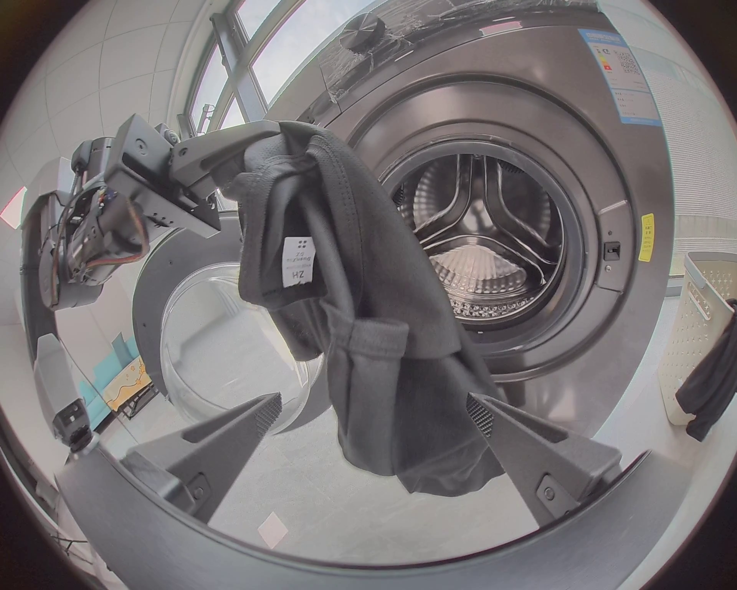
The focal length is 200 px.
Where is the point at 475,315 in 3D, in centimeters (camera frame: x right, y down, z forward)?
(21.5, 4.4, 38.1)

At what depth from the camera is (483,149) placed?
6.46 inches

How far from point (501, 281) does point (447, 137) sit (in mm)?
443

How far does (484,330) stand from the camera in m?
0.345

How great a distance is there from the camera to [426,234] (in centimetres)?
56.2

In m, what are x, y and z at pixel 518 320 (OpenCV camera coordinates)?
(0.252, 0.046, 0.294)

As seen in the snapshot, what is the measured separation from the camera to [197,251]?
0.246m

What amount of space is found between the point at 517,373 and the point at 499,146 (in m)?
0.335

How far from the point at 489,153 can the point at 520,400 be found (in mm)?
407

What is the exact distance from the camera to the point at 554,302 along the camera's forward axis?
0.220 metres

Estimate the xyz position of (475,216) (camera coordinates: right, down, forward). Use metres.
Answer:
(0.259, -0.195, 0.444)

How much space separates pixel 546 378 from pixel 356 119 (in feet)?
1.577

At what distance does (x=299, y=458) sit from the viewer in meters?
0.531

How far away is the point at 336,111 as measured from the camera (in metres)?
0.209

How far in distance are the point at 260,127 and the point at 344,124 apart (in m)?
0.182

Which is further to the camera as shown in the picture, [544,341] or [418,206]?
[418,206]

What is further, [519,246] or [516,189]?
[519,246]

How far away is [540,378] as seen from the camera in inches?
10.00

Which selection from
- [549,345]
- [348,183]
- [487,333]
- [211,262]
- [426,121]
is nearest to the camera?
[348,183]

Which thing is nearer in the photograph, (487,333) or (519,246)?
(487,333)

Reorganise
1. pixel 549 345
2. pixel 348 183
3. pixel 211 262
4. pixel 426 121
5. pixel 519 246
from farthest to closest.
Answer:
pixel 519 246, pixel 211 262, pixel 549 345, pixel 426 121, pixel 348 183

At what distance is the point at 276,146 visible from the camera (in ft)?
0.309

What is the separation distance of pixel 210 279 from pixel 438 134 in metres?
0.371
